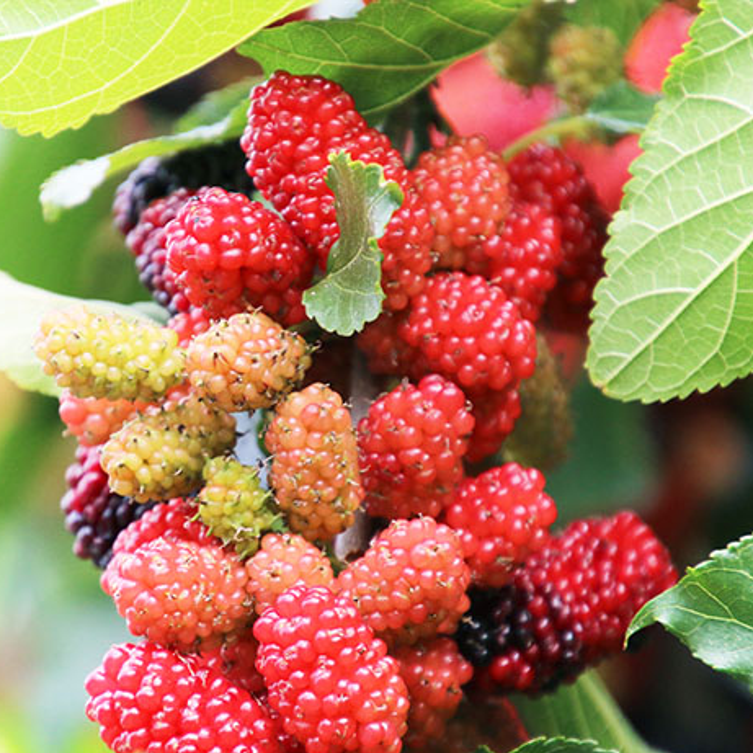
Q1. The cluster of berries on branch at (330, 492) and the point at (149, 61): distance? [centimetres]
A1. 5.6 cm

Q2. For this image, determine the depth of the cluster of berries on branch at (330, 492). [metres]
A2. 0.231 m

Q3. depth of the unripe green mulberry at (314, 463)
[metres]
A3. 0.227 m

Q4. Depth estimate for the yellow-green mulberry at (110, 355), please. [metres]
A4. 0.228 m

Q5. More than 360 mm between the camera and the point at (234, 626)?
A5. no

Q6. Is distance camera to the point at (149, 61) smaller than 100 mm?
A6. no

